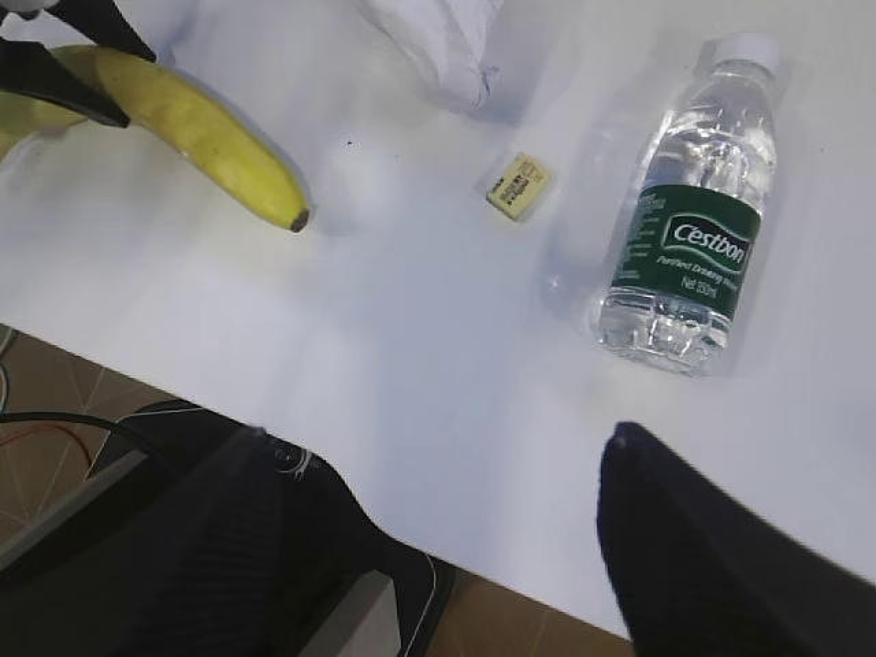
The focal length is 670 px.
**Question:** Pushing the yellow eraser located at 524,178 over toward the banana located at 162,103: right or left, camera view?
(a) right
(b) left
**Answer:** (b) left

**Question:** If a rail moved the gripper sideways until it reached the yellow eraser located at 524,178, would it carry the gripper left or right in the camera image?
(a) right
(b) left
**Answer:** (a) right

